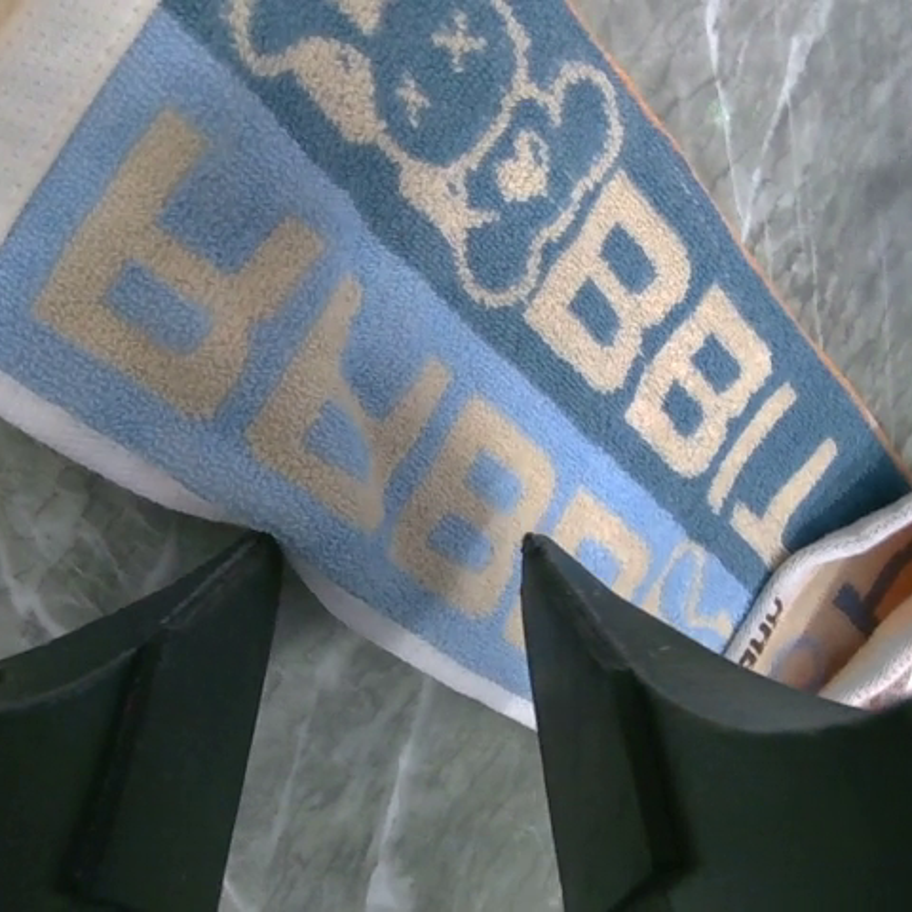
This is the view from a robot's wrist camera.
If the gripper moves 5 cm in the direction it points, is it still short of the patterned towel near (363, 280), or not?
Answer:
no
